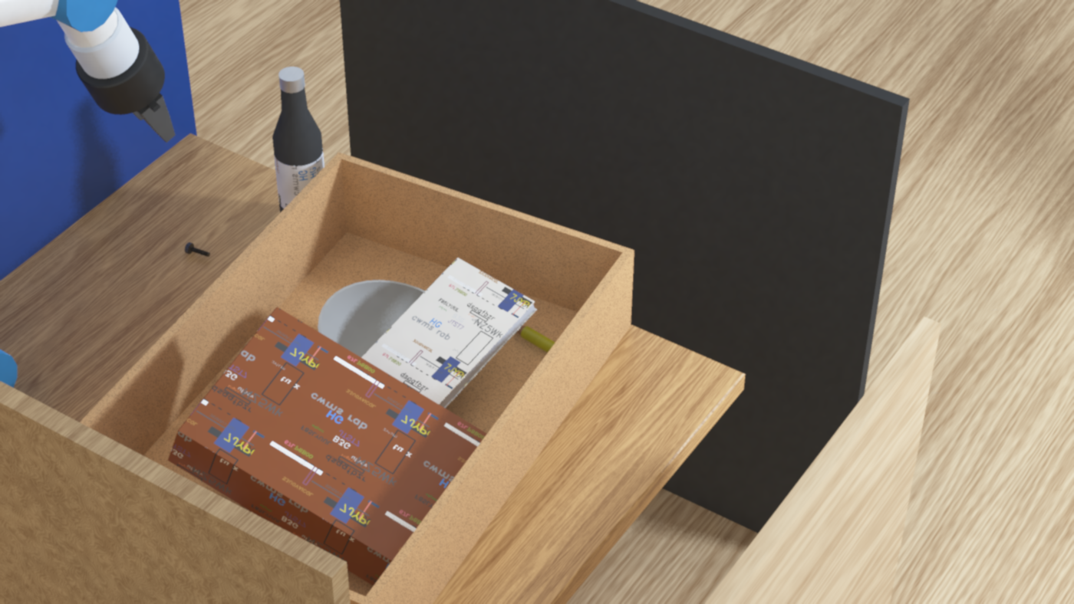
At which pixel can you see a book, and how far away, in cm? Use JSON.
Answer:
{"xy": [451, 332], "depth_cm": 234.0}

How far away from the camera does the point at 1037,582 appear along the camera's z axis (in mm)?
3069

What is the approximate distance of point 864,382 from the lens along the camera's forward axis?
2.842 meters

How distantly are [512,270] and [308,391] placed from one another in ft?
1.258

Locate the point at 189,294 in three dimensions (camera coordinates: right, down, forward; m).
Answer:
(-0.423, -0.009, 2.512)

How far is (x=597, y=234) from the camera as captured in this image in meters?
2.955

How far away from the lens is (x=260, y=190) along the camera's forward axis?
2.663 meters

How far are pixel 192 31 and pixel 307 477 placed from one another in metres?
2.163

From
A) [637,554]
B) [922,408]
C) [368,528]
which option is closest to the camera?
[368,528]

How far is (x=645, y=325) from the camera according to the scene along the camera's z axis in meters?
3.010

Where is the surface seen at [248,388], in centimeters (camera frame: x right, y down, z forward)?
(-30.5, 9.2, 218.5)

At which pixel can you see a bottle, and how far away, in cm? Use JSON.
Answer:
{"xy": [295, 139], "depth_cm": 249.4}

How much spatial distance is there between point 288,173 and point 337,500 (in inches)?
21.34

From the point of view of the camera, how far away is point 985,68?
4044mm

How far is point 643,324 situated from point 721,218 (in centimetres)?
27.5

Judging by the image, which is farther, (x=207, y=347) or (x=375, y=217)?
(x=375, y=217)

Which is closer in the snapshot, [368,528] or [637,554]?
[368,528]

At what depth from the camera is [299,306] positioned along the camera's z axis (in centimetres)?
249.2

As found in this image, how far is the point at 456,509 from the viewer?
2.130 metres
